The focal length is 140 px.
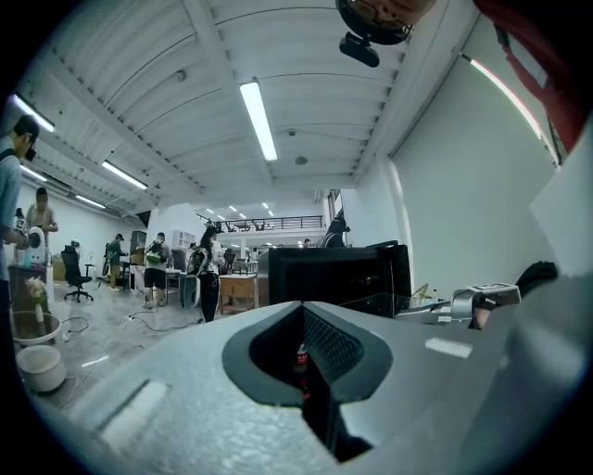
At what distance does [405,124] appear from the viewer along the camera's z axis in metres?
1.28

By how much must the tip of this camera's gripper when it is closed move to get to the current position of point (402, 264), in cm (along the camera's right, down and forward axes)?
(31.0, 4.1, 25.7)

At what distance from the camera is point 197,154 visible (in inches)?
80.71

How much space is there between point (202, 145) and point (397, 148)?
10.378 ft

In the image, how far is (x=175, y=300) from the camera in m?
2.61

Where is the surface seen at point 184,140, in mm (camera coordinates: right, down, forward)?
(-1881, -1548, 1668)

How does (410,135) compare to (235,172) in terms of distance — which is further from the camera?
(235,172)

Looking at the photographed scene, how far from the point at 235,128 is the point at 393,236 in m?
2.79

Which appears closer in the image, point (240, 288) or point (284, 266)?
point (284, 266)

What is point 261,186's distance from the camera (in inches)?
124.93

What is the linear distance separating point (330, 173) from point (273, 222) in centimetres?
268.5

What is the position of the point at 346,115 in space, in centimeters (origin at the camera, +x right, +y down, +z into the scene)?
(67.0, -165.2, 154.4)

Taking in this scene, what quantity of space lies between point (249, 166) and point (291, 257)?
290.0 cm

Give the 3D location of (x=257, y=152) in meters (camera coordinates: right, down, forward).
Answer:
(-0.741, -1.452, 2.232)

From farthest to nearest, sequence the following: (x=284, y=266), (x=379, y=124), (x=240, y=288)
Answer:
(x=240, y=288) > (x=379, y=124) > (x=284, y=266)

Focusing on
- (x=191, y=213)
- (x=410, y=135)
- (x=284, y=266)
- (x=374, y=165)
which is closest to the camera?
(x=284, y=266)

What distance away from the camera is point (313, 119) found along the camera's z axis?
163.7 cm

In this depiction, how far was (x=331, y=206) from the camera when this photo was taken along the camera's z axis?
15.198 feet

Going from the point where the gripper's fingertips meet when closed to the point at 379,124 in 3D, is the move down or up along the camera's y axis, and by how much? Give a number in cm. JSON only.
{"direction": "up", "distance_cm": 164.1}

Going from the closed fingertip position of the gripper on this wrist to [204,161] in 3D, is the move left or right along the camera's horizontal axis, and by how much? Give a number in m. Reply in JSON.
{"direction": "left", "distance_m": 1.879}

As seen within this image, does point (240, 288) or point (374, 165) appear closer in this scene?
point (374, 165)

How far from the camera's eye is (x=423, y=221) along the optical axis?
1.37m

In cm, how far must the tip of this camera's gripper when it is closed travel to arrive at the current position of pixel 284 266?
18.6

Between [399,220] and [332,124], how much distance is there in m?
1.68

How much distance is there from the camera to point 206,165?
2408mm

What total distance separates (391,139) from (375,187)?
32.60 inches

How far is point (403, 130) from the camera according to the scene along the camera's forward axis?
137.7 centimetres
